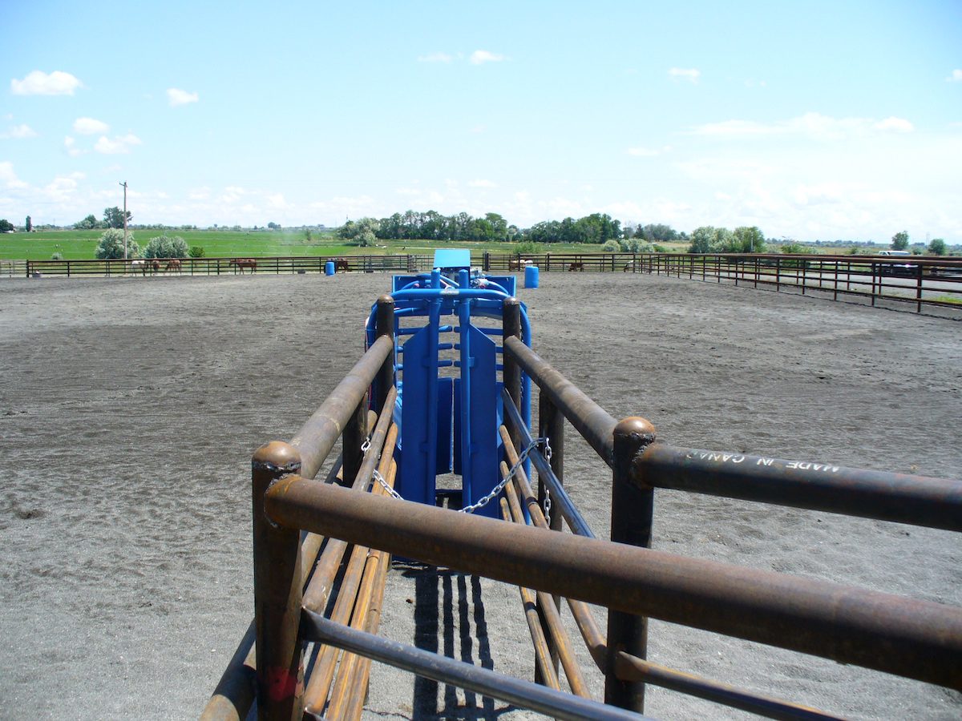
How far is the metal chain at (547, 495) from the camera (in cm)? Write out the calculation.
Edges: (545, 436), (548, 523)
Real size ≈ 35.7 cm
Size in the image = √((548 − 545)² + (523 − 436)²) = 87 px
Focal length ≈ 760 px
Depth = focal length × real size ÷ size in the image = 760 × 35.7 ÷ 87 = 311.9 cm
